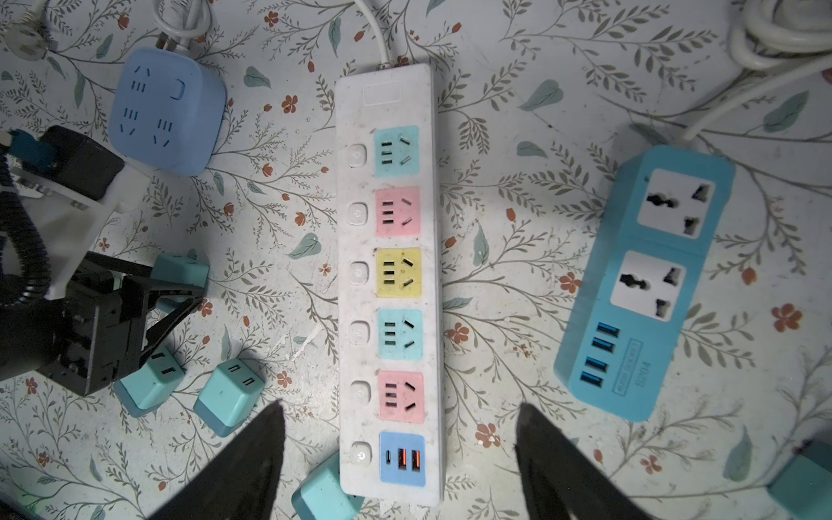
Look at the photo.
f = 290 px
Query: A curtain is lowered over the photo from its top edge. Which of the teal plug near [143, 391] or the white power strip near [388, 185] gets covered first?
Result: The white power strip
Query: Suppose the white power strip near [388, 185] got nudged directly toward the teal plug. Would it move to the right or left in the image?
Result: Left
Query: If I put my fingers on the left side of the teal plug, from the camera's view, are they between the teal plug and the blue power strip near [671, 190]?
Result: No
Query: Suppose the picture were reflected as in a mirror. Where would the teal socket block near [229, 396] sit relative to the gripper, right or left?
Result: Right
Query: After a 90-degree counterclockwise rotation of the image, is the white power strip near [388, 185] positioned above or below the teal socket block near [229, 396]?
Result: Above
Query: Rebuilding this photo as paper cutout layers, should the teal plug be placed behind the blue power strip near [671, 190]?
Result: Yes
